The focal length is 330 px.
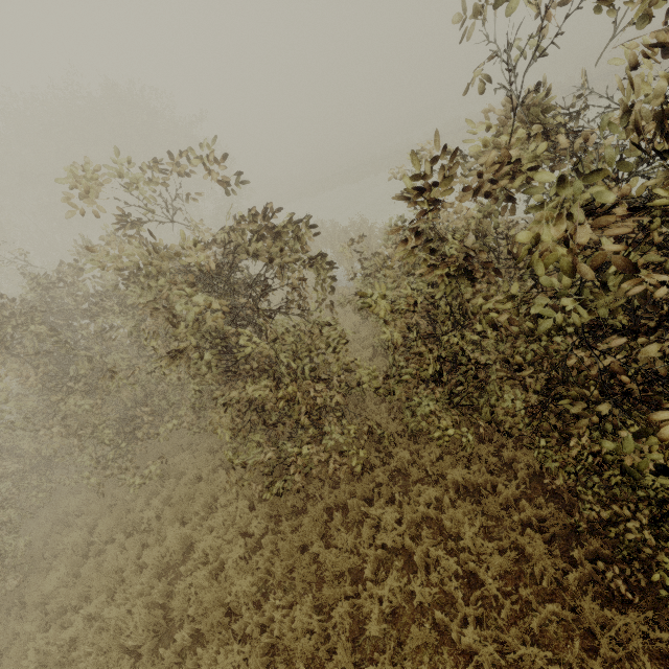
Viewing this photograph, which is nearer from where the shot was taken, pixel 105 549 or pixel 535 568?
pixel 535 568

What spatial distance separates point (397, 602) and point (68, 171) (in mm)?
7977

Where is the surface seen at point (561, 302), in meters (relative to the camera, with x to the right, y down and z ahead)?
(1.82, -0.26, 2.68)

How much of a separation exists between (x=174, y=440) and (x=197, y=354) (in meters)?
7.27

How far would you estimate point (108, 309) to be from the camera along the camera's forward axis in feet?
25.8

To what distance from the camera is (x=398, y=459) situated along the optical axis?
7566mm

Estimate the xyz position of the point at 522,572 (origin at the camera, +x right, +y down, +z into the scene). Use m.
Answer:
(3.00, 3.81, 5.36)

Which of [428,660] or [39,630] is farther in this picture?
[39,630]

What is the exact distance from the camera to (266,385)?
19.3 feet

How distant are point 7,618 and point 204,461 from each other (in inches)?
206

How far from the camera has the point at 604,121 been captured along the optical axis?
219cm

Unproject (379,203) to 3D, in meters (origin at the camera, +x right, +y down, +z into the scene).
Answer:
(4.00, -11.53, 29.41)

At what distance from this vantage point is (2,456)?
377 inches

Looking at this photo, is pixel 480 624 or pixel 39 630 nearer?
pixel 480 624

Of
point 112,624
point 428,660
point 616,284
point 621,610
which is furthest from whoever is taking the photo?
point 112,624

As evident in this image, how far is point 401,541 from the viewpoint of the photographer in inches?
246

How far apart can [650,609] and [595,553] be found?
0.80 metres

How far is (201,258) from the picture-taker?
405cm

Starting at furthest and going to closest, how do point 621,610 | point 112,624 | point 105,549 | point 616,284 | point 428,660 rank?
1. point 105,549
2. point 112,624
3. point 428,660
4. point 621,610
5. point 616,284

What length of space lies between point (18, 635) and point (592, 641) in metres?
11.8

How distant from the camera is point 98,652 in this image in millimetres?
6359

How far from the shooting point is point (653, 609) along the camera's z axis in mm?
4395

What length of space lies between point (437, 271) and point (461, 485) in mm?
5091
